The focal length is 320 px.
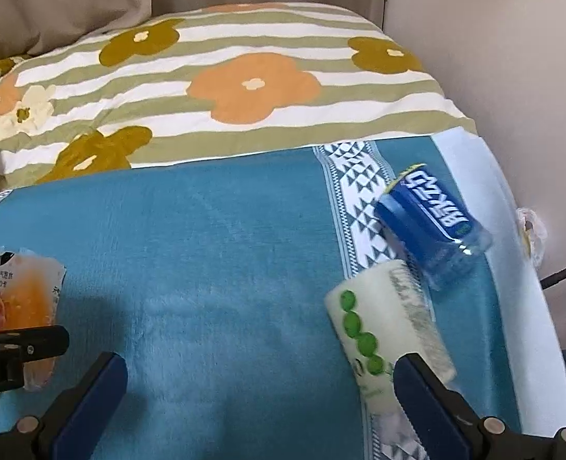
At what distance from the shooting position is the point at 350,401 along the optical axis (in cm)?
20.1

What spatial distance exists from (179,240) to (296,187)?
115 millimetres

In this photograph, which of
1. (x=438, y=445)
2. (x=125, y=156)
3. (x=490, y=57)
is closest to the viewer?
(x=438, y=445)

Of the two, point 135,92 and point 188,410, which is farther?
point 135,92

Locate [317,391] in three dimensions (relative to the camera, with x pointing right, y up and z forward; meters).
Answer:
(0.026, -0.112, 0.204)

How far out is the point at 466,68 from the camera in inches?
29.62

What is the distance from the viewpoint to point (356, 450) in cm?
18.1

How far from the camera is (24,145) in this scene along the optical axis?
60.3 cm

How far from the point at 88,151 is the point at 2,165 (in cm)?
29.4

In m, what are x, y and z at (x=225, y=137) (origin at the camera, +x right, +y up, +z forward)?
(-0.107, 0.178, 0.588)

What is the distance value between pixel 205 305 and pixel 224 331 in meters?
0.026

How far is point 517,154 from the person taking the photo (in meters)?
0.647

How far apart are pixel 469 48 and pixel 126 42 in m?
1.013

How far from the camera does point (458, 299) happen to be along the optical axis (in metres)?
0.242

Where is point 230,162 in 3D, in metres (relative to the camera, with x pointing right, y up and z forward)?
(-0.052, 0.068, 0.314)

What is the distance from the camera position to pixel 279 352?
0.218m

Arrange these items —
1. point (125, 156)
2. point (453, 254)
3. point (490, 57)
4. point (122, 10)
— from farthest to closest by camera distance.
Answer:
point (122, 10), point (490, 57), point (125, 156), point (453, 254)

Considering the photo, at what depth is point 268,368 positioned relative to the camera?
0.694 ft

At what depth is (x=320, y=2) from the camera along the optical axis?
1.083 metres

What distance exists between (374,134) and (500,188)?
0.352 metres

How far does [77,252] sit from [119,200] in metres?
0.066

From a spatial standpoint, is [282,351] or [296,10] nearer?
[282,351]
